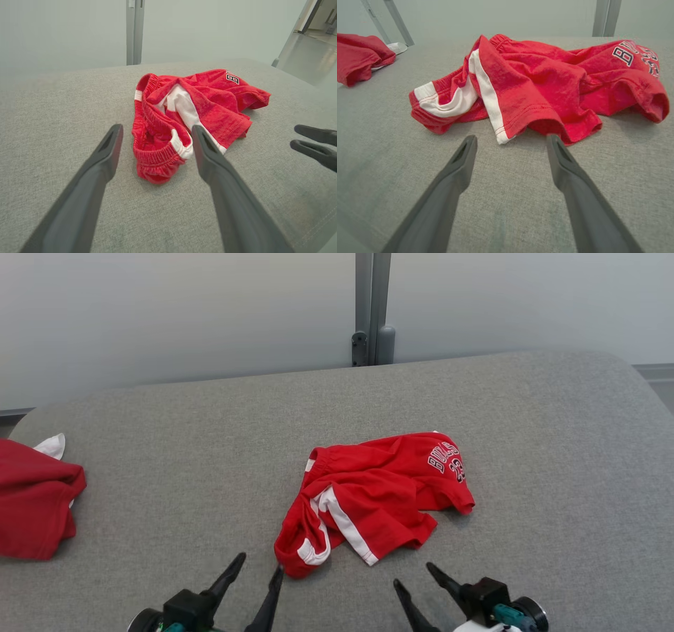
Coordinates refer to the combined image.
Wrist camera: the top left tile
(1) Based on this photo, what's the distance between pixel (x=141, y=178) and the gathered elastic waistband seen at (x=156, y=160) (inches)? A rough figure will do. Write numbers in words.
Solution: two inches
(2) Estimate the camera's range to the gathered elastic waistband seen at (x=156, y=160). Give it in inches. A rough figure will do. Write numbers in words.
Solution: seven inches
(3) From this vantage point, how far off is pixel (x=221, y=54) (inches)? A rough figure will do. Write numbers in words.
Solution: thirty-eight inches
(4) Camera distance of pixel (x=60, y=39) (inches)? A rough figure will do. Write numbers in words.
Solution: twenty-two inches
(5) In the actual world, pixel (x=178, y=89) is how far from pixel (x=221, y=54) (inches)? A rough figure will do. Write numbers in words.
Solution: thirty-four inches
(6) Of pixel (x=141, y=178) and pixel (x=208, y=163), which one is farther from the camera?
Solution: pixel (x=141, y=178)
